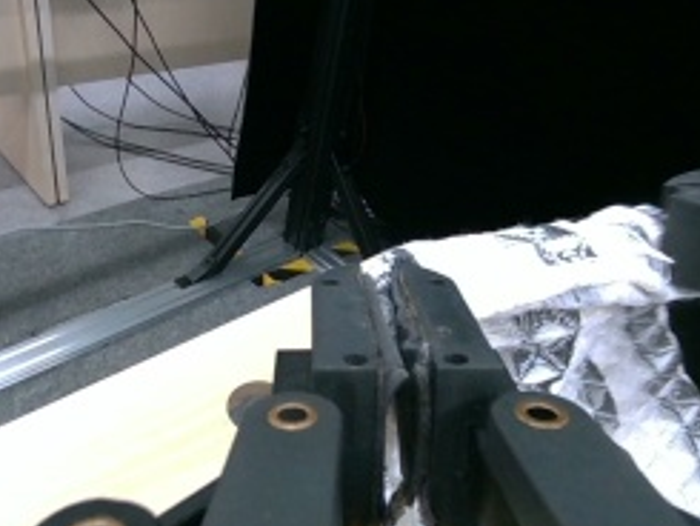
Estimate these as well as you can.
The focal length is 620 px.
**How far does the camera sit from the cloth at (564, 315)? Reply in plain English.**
0.13 m, roughly.

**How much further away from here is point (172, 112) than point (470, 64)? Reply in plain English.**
I'd say 0.91 m.

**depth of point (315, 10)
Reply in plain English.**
1.26 m.

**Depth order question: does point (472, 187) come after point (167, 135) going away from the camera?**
Nope.

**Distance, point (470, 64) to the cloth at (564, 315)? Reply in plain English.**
Roughly 1.10 m.

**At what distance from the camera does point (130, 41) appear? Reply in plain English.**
Estimated at 1.45 m.

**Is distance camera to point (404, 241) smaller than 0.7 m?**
Nope.

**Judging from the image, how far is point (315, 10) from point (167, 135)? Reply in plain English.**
I'd say 0.87 m.

